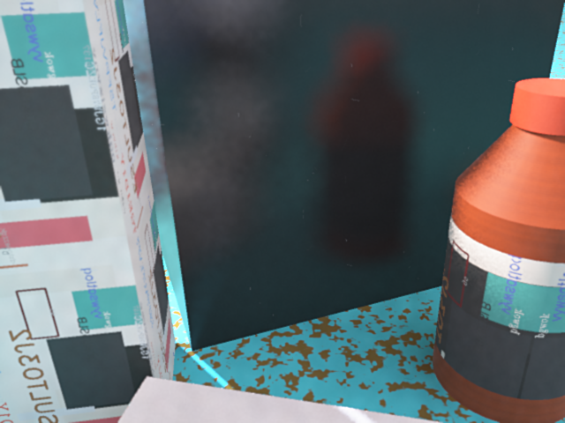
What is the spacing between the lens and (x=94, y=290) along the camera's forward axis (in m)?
0.165

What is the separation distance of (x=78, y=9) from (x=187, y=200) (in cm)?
10.3

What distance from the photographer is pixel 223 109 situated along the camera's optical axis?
21.0 cm

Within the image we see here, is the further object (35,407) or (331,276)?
(331,276)

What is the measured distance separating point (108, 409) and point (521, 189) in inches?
6.63

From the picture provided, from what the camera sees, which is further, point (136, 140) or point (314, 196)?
point (314, 196)

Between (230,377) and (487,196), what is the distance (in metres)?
0.140

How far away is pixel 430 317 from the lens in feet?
0.896

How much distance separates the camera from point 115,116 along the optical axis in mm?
157

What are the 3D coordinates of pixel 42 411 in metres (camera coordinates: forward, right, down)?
(0.184, -0.087, 0.072)

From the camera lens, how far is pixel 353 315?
276mm

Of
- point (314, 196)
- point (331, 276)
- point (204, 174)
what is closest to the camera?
point (204, 174)

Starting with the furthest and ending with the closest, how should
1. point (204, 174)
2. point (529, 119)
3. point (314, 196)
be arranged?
point (314, 196) → point (204, 174) → point (529, 119)

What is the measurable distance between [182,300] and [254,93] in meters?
0.111

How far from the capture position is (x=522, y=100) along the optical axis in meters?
0.177

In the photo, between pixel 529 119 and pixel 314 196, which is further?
pixel 314 196

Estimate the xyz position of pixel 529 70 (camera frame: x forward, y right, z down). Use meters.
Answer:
(0.257, 0.125, -0.071)

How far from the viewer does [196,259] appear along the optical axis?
9.22 inches

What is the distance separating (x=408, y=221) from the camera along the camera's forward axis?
10.61 inches

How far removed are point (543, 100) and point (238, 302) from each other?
16.0 cm

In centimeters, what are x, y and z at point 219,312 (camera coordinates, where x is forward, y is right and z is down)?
(25.1, -3.1, 5.0)

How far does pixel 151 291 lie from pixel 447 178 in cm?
16.2

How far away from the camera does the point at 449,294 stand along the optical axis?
211 millimetres
